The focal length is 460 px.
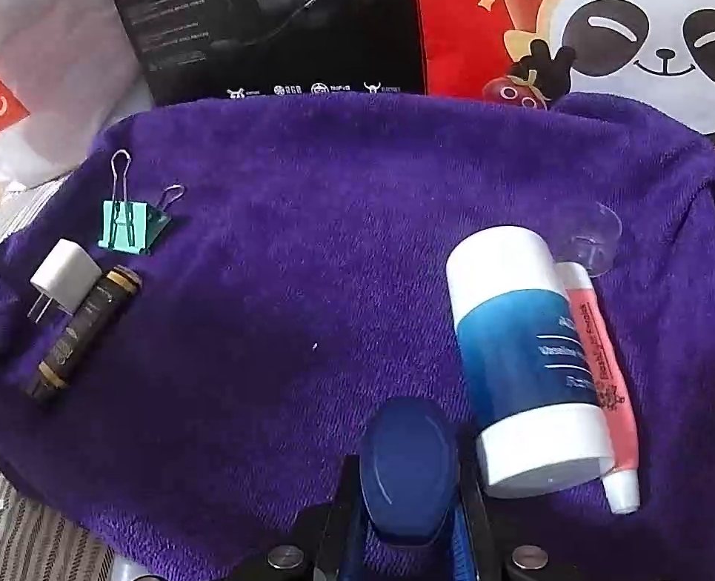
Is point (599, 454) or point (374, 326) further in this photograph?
point (374, 326)

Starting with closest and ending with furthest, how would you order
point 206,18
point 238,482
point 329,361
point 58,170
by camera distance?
point 238,482
point 329,361
point 206,18
point 58,170

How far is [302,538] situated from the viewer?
8.0 cm

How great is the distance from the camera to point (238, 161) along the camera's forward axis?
0.242 metres

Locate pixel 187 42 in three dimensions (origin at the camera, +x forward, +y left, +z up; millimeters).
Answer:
(257, 116, 167)

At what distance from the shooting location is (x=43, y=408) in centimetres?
16.6

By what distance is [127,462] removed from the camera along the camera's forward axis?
0.478 feet

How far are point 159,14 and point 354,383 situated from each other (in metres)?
0.271

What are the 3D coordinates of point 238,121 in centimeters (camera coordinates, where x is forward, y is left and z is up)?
(23.6, 6.7, 9.5)

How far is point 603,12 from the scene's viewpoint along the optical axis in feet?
0.487

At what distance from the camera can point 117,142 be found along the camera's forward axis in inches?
10.12

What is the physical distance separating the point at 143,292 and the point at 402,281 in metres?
0.122

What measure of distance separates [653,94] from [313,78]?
188 mm

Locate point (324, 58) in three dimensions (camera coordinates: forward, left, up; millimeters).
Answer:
(243, 22, 136)

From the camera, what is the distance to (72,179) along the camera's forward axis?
237 mm

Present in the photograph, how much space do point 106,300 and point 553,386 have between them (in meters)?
0.188

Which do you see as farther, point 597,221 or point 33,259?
point 33,259

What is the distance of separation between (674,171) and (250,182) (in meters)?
0.201

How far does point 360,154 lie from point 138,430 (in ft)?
0.519

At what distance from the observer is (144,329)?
185 millimetres

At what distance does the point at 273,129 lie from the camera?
230mm

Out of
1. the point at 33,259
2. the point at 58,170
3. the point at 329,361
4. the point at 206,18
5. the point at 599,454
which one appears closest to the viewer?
the point at 599,454

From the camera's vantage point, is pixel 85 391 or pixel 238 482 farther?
pixel 85 391
